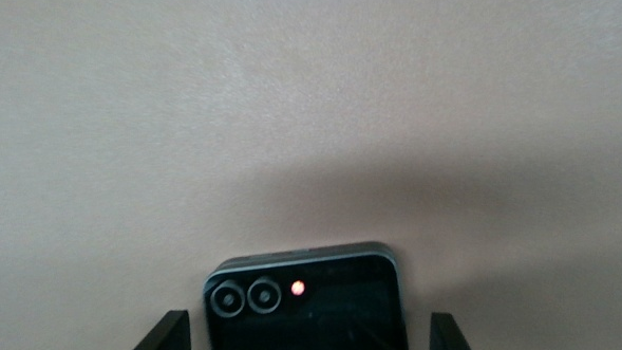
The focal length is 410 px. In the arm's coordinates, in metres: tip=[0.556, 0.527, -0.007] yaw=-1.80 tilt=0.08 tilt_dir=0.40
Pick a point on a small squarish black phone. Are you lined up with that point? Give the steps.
Small squarish black phone: at (306, 336)
Spot straight below the gripper: (313, 322)
Error right in the picture ≈ 0.000 m
Error up in the picture ≈ 0.002 m
Picture right, in the arm's axes = (cos(yaw), sin(yaw)) = (cos(-1.80), sin(-1.80)) = (-0.227, -0.974)
Picture up, in the arm's axes = (-sin(yaw), cos(yaw)) = (0.974, -0.227)
Move = error right * picture right + error up * picture up = 0.000 * (-0.227, -0.974) + 0.002 * (0.974, -0.227) = (0.002, 0.000) m
New position = tip + move = (0.556, 0.527) + (0.002, 0.000) = (0.558, 0.527) m
Length of the move = sqrt(0.002^2 + 0.000^2) = 0.002 m
Lined up (within 0.02 m)? 0.002 < 0.02, so yes
